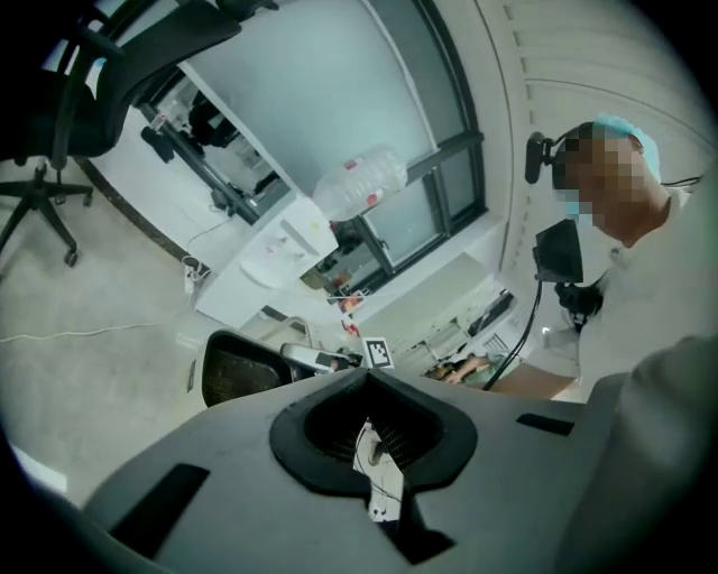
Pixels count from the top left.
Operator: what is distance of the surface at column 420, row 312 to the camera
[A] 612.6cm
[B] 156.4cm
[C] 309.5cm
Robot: B
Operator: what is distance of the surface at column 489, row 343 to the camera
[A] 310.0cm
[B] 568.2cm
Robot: B
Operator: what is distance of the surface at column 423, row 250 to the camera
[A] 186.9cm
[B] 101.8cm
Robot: A
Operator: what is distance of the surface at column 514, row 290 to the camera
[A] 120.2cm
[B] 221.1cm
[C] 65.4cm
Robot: B
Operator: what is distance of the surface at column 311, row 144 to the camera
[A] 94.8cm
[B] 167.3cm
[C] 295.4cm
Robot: A
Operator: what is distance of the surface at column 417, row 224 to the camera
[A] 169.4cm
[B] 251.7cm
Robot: A
